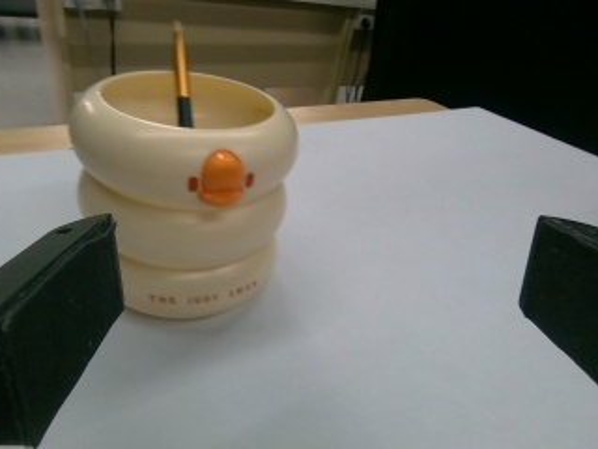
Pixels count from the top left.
The distance between the camera and the surface at (589, 326) comes out to 80 millimetres.
The photo places the surface at (567, 330) at a depth of 85 millimetres.
Measured from the camera, the surface at (369, 373) is 199 millimetres away.
Along the camera's viewing axis, the surface at (15, 182) is 274 millimetres out.
From the camera's viewpoint, the farther of the surface at (135, 141) and the surface at (585, 208) is the surface at (585, 208).
The z-distance from the camera to the surface at (354, 186) is 361 millimetres.
